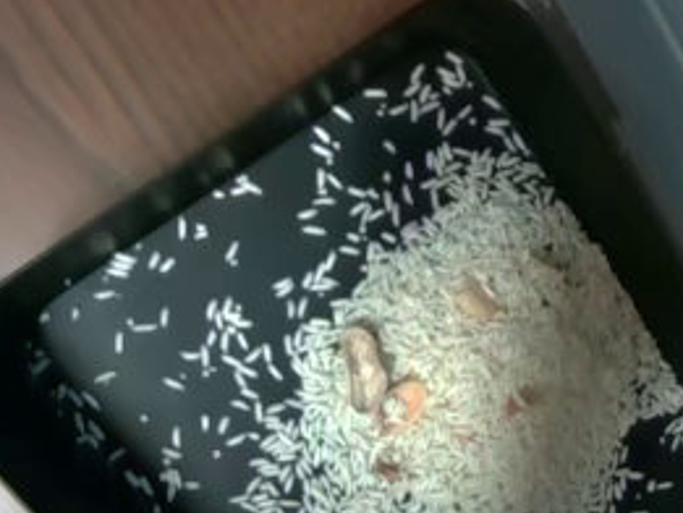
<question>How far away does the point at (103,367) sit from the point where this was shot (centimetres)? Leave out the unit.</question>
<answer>27.0</answer>
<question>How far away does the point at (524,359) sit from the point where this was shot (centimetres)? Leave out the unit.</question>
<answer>28.1</answer>
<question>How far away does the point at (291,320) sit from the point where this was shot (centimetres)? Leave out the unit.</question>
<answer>27.3</answer>
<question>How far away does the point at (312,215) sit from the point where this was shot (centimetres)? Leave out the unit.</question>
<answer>27.1</answer>
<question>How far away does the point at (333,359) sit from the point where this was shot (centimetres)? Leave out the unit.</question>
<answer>27.5</answer>
